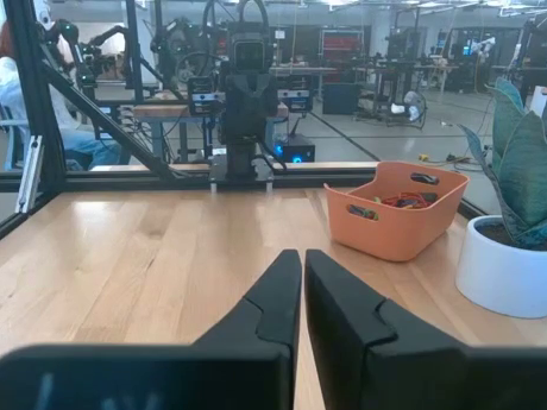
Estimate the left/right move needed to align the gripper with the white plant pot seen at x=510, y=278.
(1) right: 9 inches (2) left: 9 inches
(1) right: 9 inches
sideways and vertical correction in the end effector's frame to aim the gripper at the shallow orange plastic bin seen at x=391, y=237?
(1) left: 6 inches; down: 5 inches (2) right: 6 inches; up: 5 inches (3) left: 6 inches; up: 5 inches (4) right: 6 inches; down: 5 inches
(4) right: 6 inches; down: 5 inches
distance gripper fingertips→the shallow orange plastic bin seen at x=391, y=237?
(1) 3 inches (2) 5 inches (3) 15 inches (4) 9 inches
(3) 15 inches
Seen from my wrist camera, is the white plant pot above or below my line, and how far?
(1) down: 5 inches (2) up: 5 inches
(1) down: 5 inches
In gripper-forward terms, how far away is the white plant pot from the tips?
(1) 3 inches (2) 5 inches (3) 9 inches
(3) 9 inches
